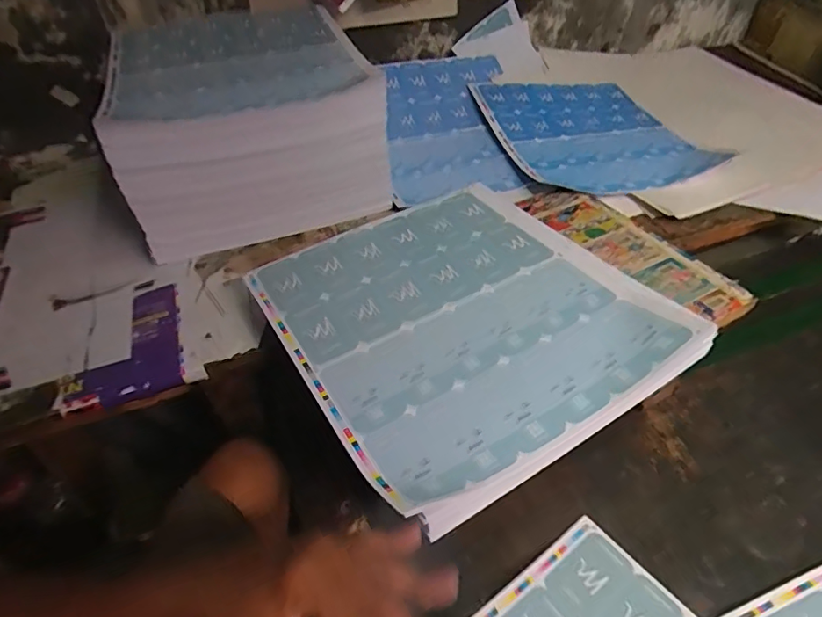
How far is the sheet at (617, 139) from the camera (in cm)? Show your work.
Endpoints: (507, 154), (735, 154)
True span: about 41.3 cm
Apparent span = 735 - 507 = 228 px
Focal length: about 520 px
Distance from the camera = focal length * true span / apparent span = 520 * 41.3 / 228 = 94.2 cm
